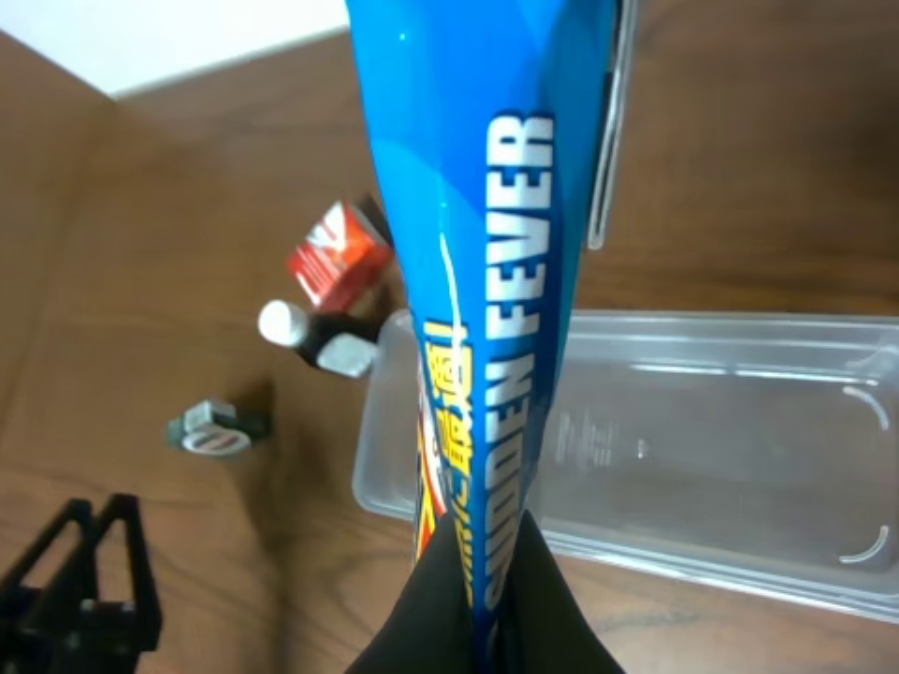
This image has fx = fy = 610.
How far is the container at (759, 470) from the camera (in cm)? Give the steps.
Actual size ≈ 16.7 cm
Opposite edges: (739, 591), (796, 316)
Size in the image = √((796 − 739)² + (591 − 316)²) = 281 px
Depth = focal length × actual size ÷ size in the image = 610 × 16.7 ÷ 281 = 36.3 cm
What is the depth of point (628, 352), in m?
0.43
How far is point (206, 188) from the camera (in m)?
0.74
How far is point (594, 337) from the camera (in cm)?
44.3
